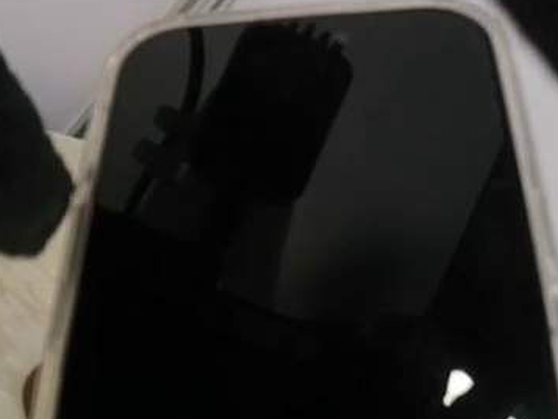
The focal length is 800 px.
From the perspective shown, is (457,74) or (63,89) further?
(63,89)

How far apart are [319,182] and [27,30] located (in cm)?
58.8

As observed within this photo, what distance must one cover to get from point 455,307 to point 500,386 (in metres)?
0.013

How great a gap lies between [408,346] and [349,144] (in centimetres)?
3.7

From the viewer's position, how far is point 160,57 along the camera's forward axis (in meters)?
0.148

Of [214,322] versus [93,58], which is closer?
[214,322]

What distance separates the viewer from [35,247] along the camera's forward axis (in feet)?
0.441

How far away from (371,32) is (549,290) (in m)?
0.060

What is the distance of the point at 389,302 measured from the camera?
112 millimetres

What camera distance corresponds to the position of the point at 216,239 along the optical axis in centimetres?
12.2

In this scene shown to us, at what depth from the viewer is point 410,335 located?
0.108 m

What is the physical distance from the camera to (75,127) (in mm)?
783

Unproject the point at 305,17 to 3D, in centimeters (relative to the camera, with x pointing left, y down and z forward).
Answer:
(-0.5, -3.6, 14.8)

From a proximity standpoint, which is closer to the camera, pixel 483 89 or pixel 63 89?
pixel 483 89

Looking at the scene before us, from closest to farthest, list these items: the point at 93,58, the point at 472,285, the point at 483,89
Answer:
the point at 472,285
the point at 483,89
the point at 93,58

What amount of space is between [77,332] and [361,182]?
49mm

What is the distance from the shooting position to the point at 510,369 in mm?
103

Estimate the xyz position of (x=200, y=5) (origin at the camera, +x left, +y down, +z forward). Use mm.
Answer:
(74, -194, 744)

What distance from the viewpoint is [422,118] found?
131 millimetres

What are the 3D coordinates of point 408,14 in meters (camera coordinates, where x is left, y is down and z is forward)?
(-0.024, -0.036, 0.145)

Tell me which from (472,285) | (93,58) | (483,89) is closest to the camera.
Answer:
(472,285)

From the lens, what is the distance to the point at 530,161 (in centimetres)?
12.3
